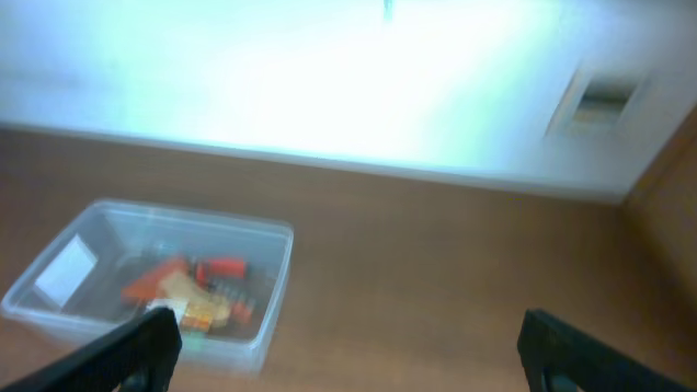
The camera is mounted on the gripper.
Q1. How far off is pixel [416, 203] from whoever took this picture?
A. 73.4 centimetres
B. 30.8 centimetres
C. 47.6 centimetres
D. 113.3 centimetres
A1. A.

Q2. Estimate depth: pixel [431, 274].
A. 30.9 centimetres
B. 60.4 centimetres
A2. B.

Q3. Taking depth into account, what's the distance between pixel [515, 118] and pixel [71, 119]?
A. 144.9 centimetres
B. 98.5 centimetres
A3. B.

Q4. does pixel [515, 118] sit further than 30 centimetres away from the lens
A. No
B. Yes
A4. B.

